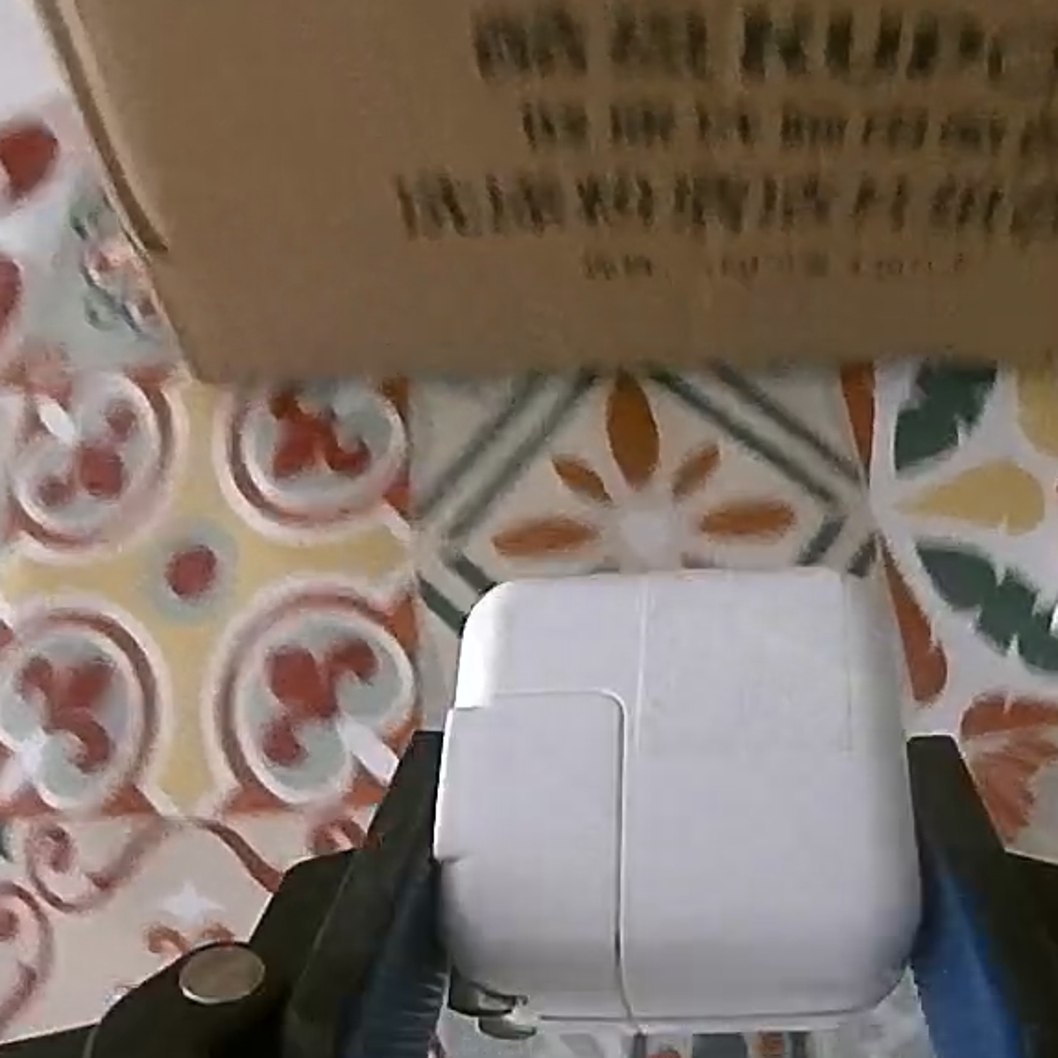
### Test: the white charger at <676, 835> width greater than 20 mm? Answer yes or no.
yes

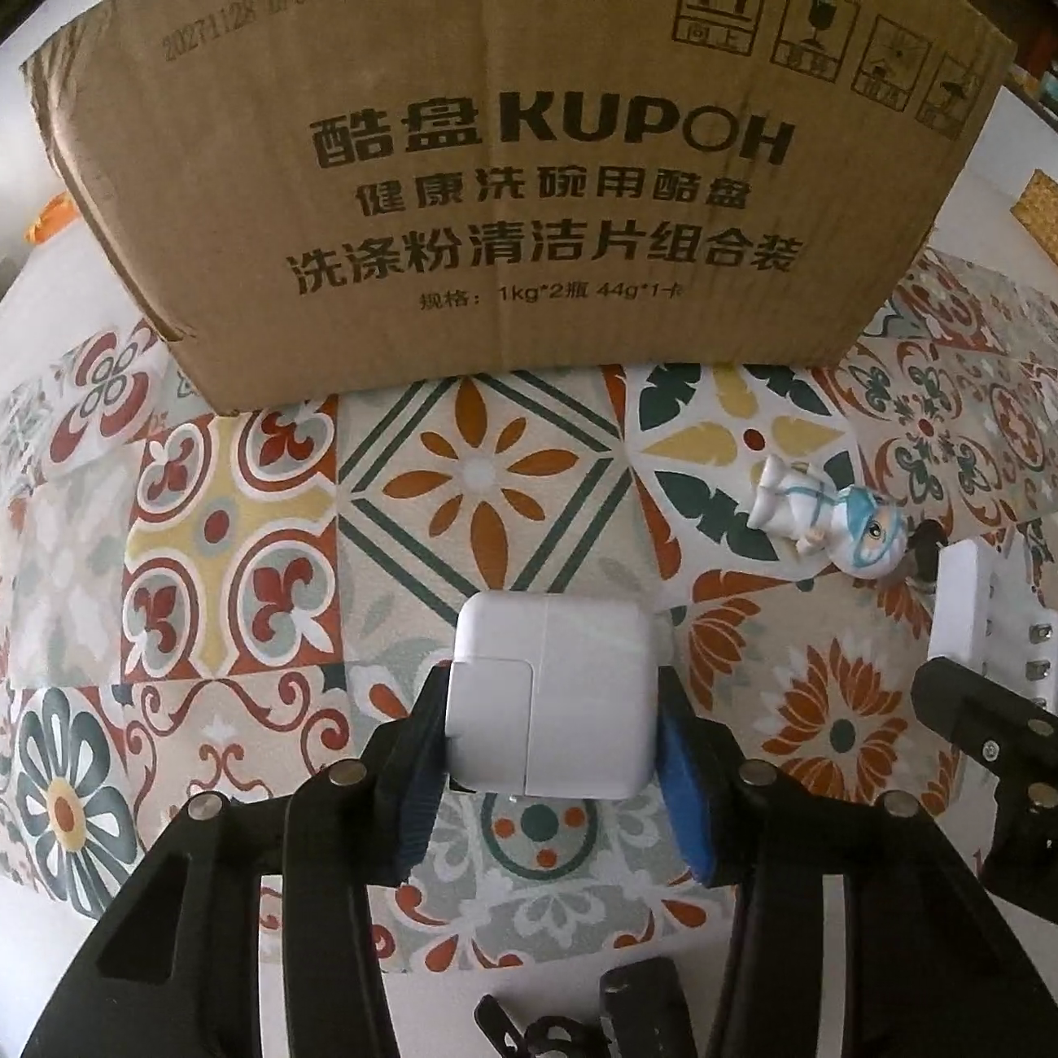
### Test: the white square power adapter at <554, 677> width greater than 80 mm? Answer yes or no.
no

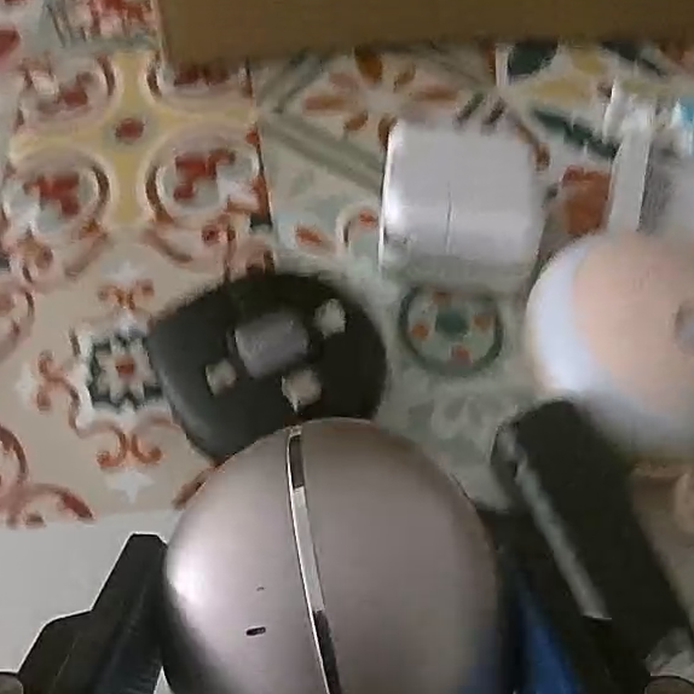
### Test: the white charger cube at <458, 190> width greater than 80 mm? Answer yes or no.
no

